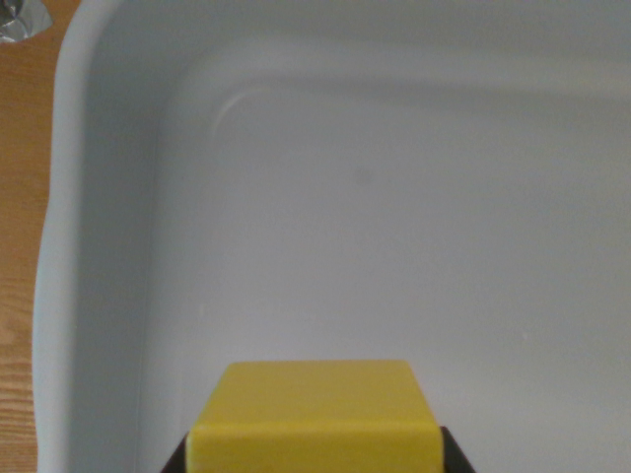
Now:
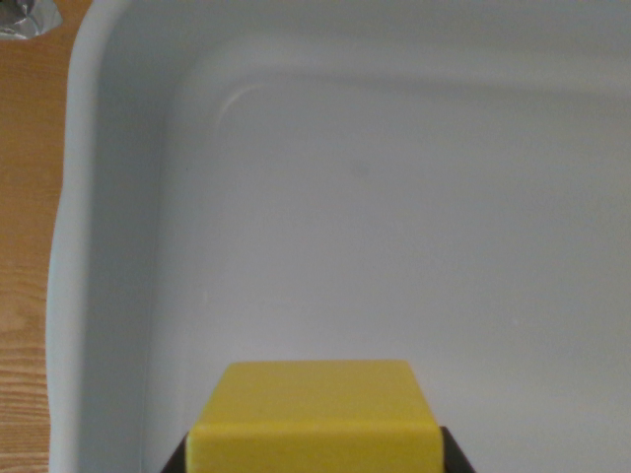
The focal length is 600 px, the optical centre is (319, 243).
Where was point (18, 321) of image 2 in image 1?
[7, 335]
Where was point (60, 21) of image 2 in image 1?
[50, 23]
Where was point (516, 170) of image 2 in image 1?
[524, 175]
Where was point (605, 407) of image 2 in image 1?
[619, 421]
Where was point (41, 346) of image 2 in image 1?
[30, 360]
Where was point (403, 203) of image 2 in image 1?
[407, 210]
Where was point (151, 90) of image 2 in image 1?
[143, 94]
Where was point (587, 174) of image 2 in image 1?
[598, 179]
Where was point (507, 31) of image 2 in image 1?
[514, 30]
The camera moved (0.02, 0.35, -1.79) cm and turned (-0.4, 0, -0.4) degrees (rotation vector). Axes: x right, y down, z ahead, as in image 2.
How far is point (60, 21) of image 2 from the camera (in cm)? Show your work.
Same point in image 1: (50, 23)
Lens distortion: small
Without the rotation = (50, 23) rotated by (0.4, 0, 0.4) degrees = (51, 16)
Disparity in x = 51 - 60 = -9 px, too small to triangulate
Depth ~ 45.3 cm
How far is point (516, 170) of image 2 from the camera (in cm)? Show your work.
Same point in image 1: (524, 175)
Lens distortion: small
Without the rotation = (524, 175) rotated by (0.4, 0, 0.4) degrees = (525, 172)
Disparity in x = 525 - 516 = 9 px, too small to triangulate
Depth ~ 45.1 cm
